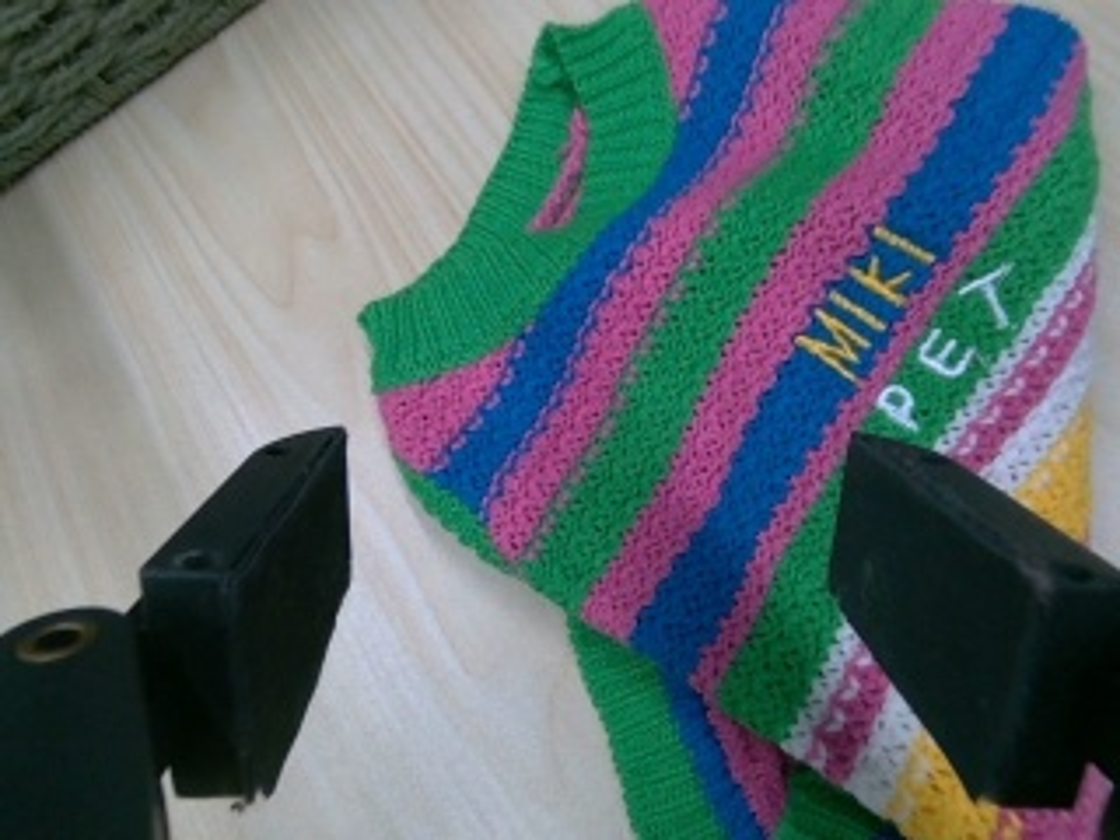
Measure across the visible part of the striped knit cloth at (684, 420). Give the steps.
Actual size ≈ 14.2 cm
Edge pixels: (385, 426), (1088, 414)
Size in pixels = √((1088 − 385)² + (426 − 414)²) = 703 px
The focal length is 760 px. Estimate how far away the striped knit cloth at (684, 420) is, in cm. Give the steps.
Distance = focal length × actual size ÷ size in pixels = 760 × 14.2 ÷ 703 = 15.4 cm
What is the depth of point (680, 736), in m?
0.153
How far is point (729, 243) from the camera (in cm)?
15.6
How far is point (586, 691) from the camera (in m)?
0.165
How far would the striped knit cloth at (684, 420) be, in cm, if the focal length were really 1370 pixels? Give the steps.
Distance = focal length × actual size ÷ size in pixels = 1370 × 14.2 ÷ 703 = 27.7 cm
